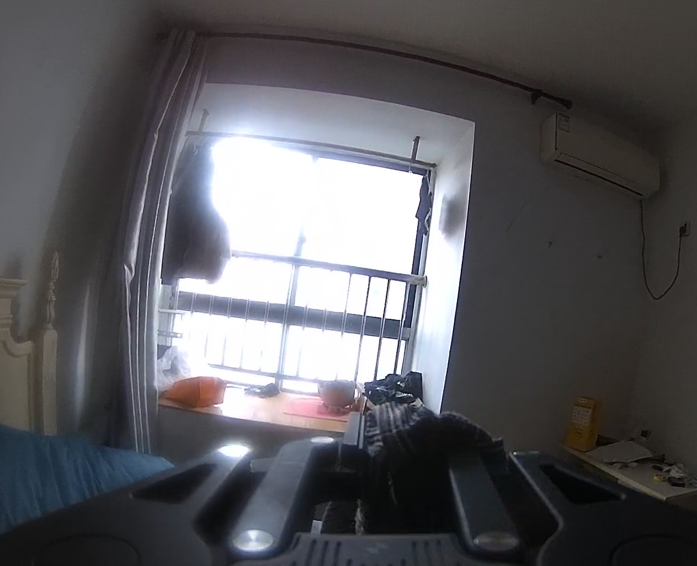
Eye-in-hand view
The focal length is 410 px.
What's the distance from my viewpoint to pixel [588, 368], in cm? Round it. Roughly 195 centimetres from the viewpoint.
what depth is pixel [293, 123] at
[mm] Approximately 2277 millimetres.
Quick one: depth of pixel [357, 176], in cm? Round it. Looks like 250 centimetres.
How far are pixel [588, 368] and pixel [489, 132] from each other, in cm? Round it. Somewhere around 139 centimetres.
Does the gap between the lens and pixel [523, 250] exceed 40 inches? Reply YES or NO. YES.
